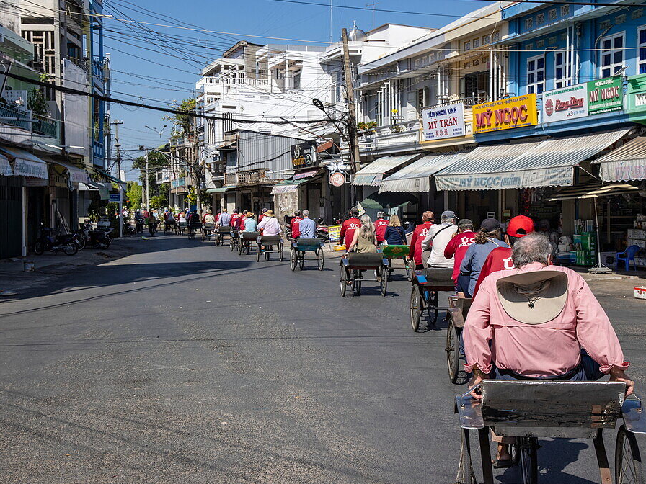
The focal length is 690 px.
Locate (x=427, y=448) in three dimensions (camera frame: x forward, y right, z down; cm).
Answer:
(528, 79, 156)

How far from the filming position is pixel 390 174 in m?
29.7

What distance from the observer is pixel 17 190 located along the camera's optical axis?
26743mm

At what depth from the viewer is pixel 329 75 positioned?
4447cm

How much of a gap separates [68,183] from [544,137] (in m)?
22.8

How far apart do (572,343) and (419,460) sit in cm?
159

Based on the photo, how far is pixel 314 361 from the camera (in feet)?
27.1

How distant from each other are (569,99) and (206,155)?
5714 cm

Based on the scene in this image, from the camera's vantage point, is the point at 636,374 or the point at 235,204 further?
the point at 235,204

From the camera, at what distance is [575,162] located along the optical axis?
1835 cm

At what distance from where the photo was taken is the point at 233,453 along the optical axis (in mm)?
5110

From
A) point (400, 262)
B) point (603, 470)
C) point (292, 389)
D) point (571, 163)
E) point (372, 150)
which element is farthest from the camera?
point (372, 150)

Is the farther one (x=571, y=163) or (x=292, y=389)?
(x=571, y=163)

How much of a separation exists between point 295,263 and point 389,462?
51.4 feet

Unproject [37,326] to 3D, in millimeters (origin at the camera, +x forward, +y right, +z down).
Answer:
(10959, -4550, 1351)

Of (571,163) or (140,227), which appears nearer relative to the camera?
(571,163)

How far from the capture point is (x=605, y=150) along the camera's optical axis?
18857mm

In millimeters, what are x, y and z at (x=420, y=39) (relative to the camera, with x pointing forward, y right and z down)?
(30233, 4239, -8791)

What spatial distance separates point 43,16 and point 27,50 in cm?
413

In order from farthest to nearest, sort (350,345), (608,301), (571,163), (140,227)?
(140,227) > (571,163) > (608,301) > (350,345)

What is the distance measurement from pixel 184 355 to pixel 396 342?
2887mm

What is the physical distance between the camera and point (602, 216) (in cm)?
2112

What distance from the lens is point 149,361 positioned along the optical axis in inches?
323
